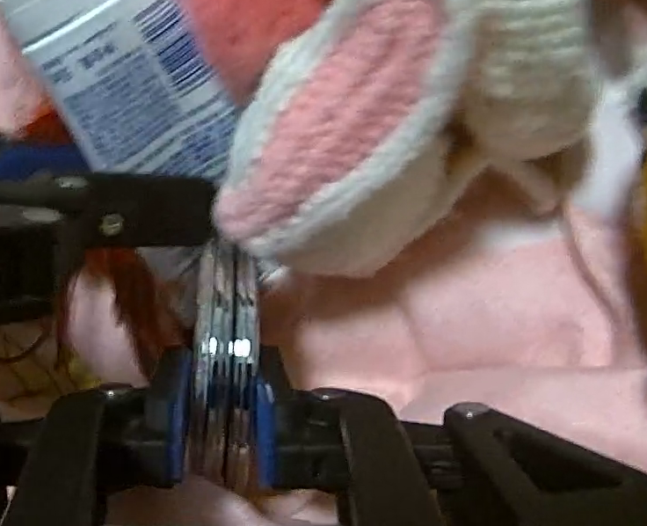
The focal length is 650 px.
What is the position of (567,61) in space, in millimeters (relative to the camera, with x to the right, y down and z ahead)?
(49, -38, 120)

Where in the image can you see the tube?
(121,54)

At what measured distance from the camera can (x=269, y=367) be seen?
0.121m

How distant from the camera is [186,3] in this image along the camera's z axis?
0.498 feet

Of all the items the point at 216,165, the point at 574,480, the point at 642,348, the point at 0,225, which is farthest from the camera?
the point at 216,165

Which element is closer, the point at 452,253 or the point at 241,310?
the point at 241,310

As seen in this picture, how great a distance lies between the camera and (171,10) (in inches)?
5.83

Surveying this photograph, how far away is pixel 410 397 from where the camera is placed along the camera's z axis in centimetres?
17.7

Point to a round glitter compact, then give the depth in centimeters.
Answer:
(228, 318), 14.1 centimeters

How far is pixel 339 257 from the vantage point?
150 millimetres

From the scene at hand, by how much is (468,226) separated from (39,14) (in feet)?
0.405

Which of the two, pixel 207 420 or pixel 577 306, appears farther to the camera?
pixel 577 306

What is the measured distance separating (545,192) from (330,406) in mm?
96

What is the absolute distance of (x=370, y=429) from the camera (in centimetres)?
9.1

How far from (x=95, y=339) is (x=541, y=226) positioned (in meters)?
0.138

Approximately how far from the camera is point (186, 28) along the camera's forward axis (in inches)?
5.97

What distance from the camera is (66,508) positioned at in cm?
6.4

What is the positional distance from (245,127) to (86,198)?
0.126ft

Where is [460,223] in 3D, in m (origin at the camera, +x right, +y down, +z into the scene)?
(0.038, -0.010, 0.179)
